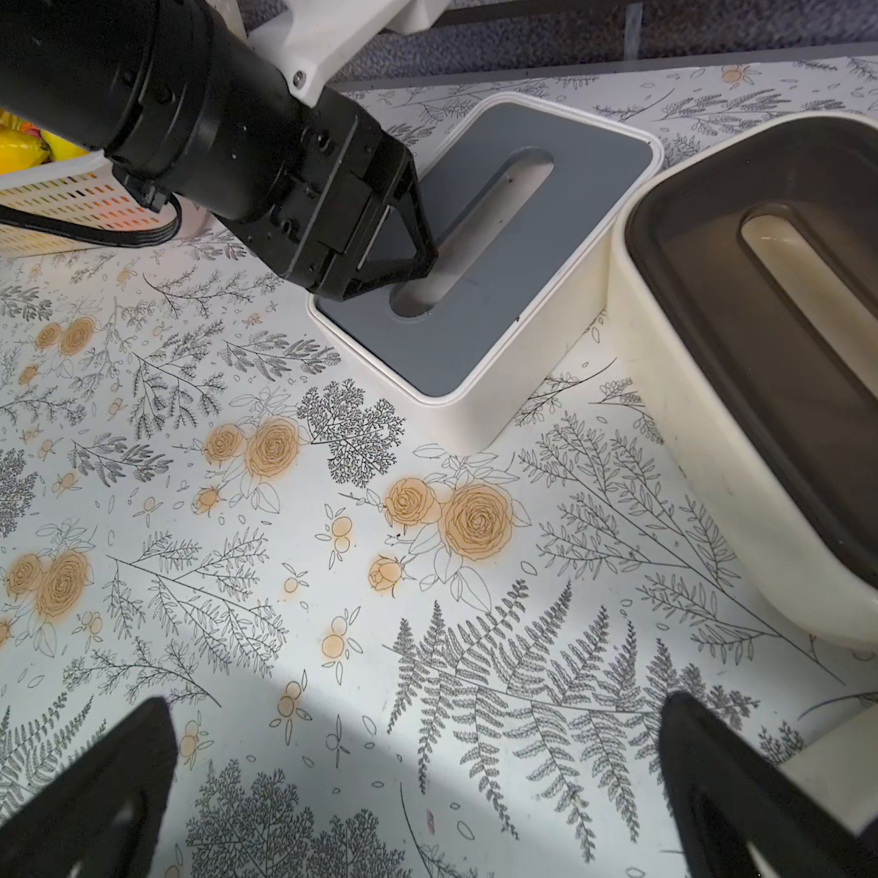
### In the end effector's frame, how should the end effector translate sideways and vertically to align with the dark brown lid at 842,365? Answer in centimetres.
right by 15.1 cm, up by 3.3 cm

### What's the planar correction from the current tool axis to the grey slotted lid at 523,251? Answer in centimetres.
right by 5.4 cm, up by 5.8 cm

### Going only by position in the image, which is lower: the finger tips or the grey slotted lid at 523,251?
the finger tips

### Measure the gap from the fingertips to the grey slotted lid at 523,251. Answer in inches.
about 8.5 in

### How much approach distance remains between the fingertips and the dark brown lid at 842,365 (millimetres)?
about 105 mm

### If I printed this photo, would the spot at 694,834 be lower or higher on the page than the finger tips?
lower

